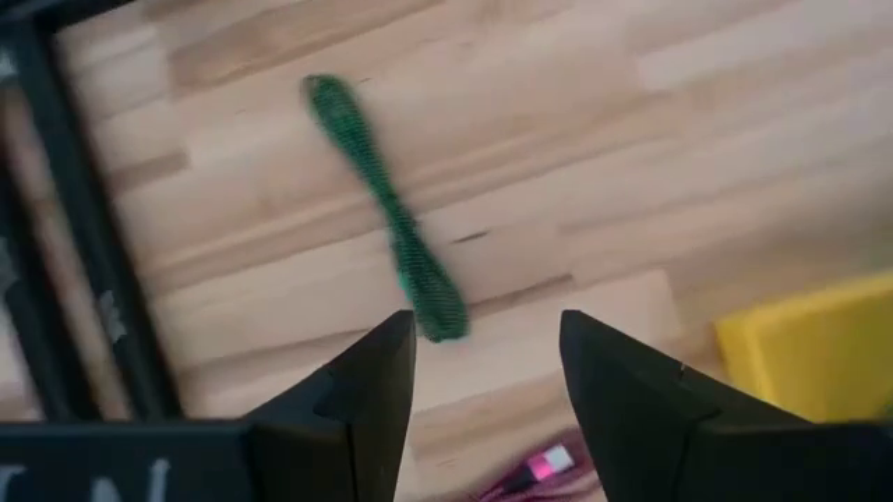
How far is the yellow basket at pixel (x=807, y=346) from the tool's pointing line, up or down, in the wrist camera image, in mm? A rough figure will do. down: 78
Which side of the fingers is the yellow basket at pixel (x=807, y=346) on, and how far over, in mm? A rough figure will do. right: 189
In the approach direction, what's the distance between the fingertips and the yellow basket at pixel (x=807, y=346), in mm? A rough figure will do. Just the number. 122
